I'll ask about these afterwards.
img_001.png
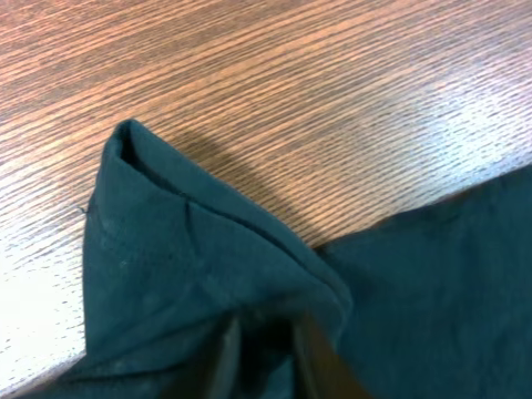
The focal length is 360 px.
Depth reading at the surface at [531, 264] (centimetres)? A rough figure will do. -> approx. 14cm
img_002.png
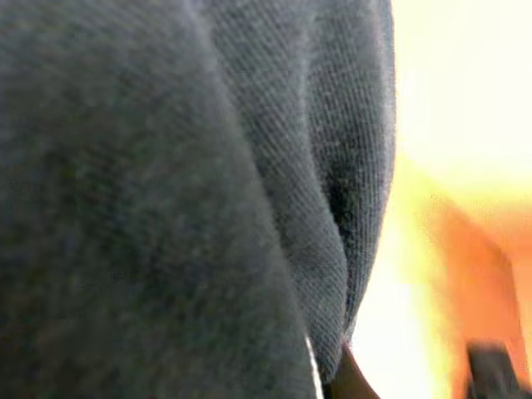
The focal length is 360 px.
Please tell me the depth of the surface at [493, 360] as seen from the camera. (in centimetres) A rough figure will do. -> approx. 62cm
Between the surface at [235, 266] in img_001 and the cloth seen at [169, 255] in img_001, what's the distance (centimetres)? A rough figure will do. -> approx. 2cm
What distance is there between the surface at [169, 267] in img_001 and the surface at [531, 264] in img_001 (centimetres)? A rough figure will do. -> approx. 14cm
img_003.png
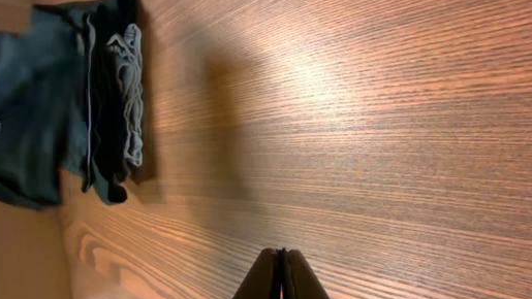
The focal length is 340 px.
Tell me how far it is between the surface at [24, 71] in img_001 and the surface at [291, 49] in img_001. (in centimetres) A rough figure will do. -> approx. 10cm
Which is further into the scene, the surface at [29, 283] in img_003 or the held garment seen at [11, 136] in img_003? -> the surface at [29, 283] in img_003
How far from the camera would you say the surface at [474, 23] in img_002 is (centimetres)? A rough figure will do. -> approx. 37cm
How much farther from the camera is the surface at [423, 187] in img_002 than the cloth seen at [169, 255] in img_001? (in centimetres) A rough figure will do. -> 53cm
